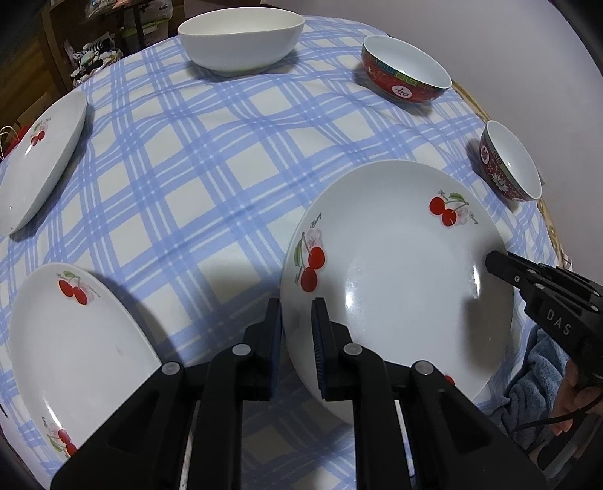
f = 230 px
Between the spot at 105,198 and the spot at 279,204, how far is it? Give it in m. 0.137 m
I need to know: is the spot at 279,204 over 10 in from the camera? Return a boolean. False
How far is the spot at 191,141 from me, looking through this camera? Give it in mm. 150 mm
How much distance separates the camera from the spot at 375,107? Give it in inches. 7.8 in
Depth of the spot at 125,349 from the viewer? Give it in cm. 10.6 cm
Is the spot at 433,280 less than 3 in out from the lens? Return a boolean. False
